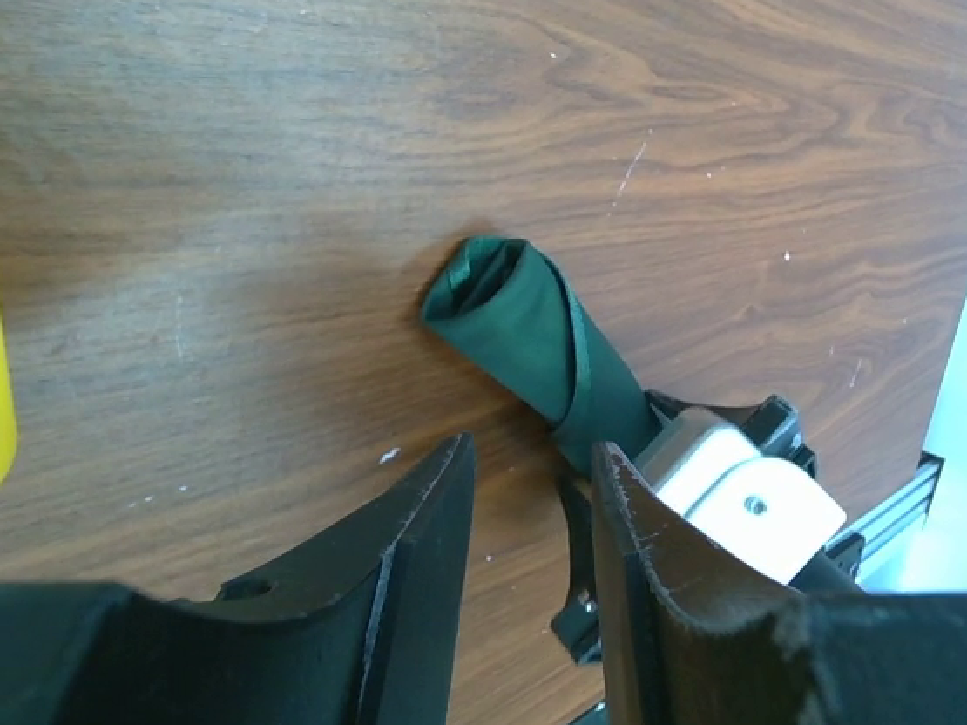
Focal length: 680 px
[request] Right or left: which way to slide the gripper toward the dark green cloth napkin at column 500, row 302?
[reply] left
[request] Along the line the hand is pointing, how far ahead of the fingertips does the dark green cloth napkin at column 500, row 302 lie?
[reply] 98 millimeters
